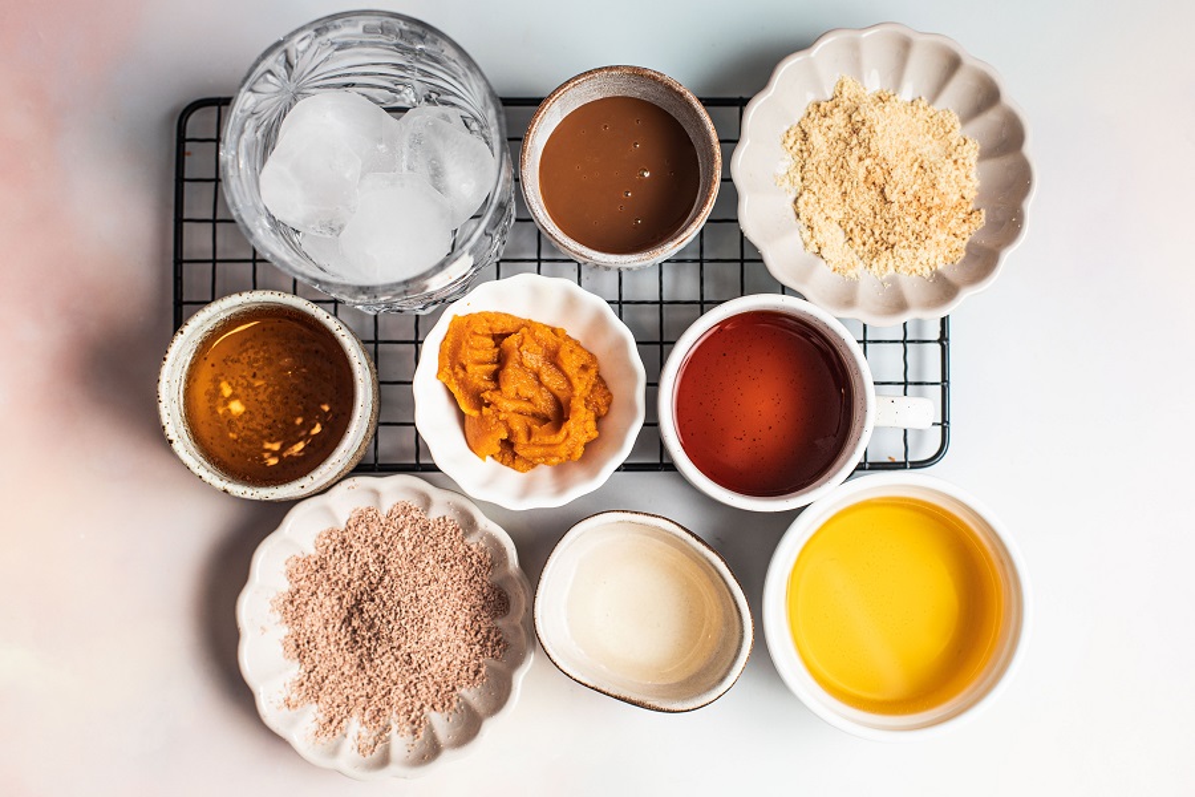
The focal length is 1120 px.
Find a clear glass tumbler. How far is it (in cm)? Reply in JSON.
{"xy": [396, 88], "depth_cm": 36.7}
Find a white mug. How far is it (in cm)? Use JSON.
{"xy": [861, 400], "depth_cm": 36.0}
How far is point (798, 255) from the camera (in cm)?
37.4
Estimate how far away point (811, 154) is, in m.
0.375
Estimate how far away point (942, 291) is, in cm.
37.2
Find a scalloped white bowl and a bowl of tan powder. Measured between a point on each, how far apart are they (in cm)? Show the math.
Scalloped white bowl: pixel (284, 670), depth ~ 38.0 cm
Bowl of tan powder: pixel (385, 627), depth ~ 37.6 cm
Difference in the image plane ~ 3.8 cm
Depth difference = 38.0 - 37.6 = 0.4 cm
Total distance = sqrt(difference in the image plane**2 + depth difference**2) = sqrt(3.8**2 + 0.4**2) = 3.8 cm
